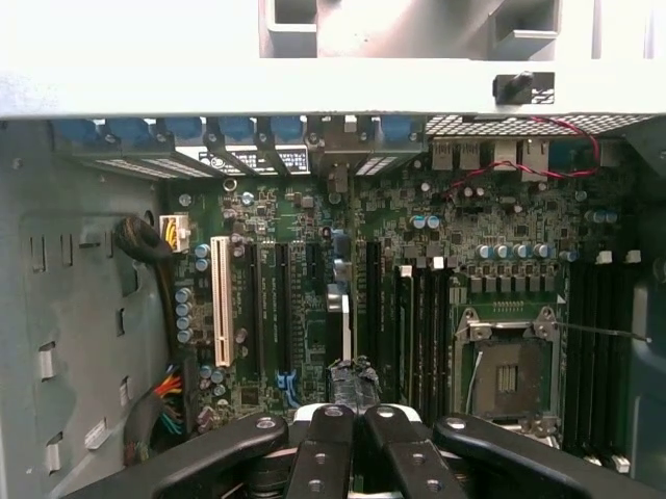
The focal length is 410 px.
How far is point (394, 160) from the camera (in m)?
0.198
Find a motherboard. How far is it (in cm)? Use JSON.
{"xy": [433, 281], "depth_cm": 27.9}
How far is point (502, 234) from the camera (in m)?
0.282
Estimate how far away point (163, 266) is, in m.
0.267
